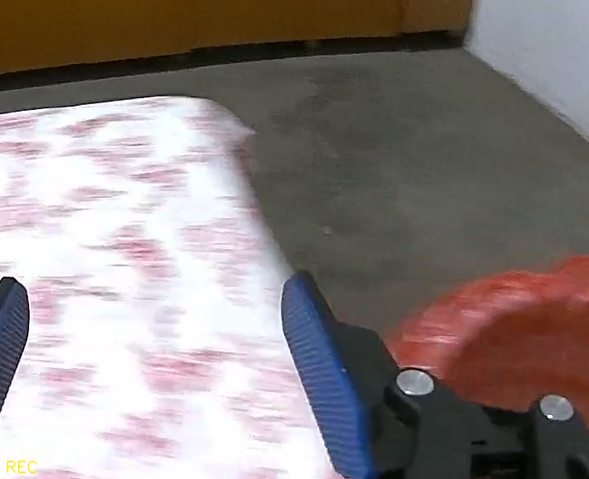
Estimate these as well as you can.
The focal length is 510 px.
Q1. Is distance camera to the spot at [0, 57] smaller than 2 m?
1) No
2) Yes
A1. 2) Yes

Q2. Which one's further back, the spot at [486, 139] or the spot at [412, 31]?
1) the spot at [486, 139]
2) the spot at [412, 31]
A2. 2) the spot at [412, 31]

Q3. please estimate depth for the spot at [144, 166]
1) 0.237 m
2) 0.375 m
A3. 2) 0.375 m

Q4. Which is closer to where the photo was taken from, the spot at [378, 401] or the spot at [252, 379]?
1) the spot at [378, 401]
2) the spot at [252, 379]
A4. 1) the spot at [378, 401]

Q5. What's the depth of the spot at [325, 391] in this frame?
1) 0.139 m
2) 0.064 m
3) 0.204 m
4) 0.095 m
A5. 4) 0.095 m

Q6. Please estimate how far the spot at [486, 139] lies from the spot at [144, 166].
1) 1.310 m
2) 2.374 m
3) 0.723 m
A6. 1) 1.310 m

